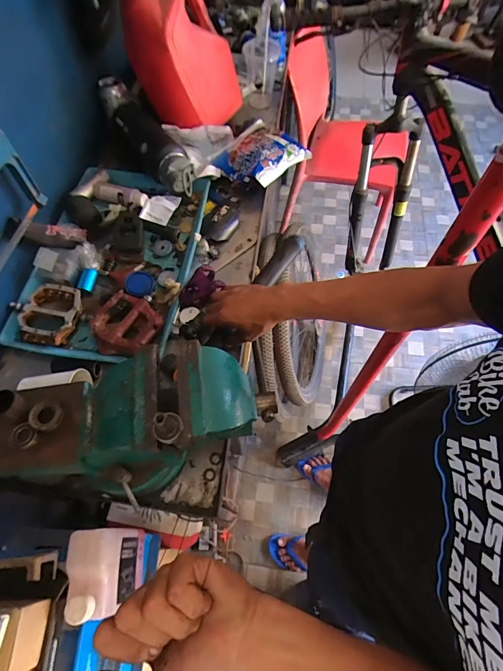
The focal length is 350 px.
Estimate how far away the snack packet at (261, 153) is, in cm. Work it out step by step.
Edge pixels: (231, 181), (291, 137)
Actual size ≈ 16.9 cm
Size in the image = √((291 − 231)² + (181 − 137)²) = 74 px
Distance = focal length × actual size / size in the image = 350 × 16.9 / 74 = 79.9 cm
